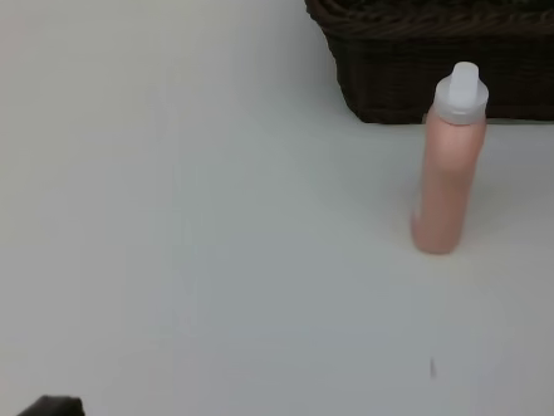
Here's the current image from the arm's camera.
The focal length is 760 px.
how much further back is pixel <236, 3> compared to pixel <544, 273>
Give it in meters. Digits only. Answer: 0.198
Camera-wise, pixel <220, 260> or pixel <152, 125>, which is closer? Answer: pixel <220, 260>
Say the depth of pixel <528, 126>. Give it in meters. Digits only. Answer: 0.537
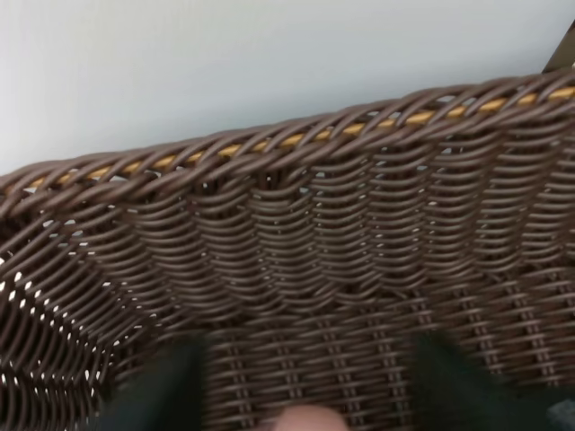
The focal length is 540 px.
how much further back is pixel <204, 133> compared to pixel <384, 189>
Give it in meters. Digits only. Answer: 0.050
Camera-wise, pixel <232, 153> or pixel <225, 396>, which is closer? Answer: pixel <232, 153>
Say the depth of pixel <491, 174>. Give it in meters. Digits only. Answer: 0.193
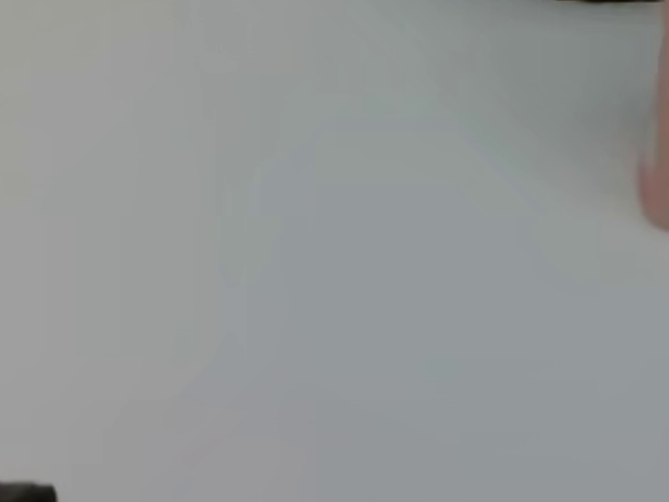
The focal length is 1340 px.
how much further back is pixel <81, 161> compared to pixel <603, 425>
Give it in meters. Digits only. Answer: 0.085
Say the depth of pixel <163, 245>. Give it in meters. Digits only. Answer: 0.471
